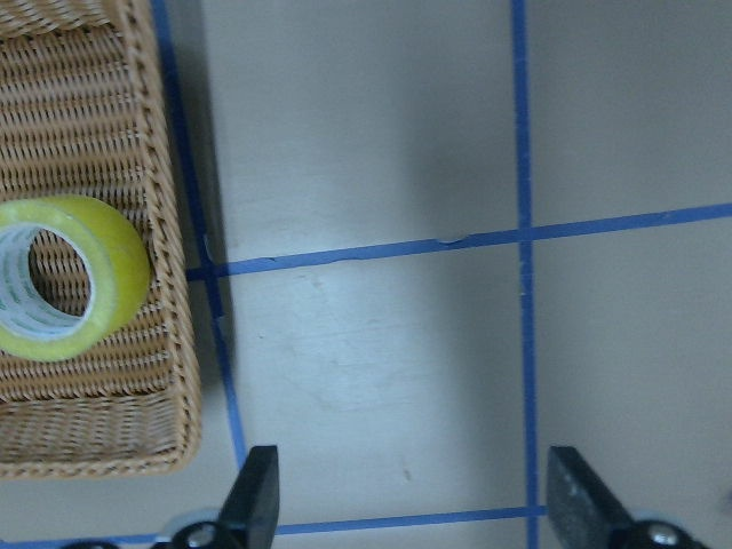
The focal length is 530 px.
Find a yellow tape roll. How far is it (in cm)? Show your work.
Position in the image: (37, 332)
Edges: (74, 196), (74, 355)
Size in pixels = 355 - 196 = 159 px
True size ≈ 11.0 cm
Depth = focal length * true size / size in pixels = 530 * 11.0 / 159 = 36.7 cm
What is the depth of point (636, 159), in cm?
38.9
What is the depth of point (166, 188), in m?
0.35
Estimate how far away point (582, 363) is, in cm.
42.6
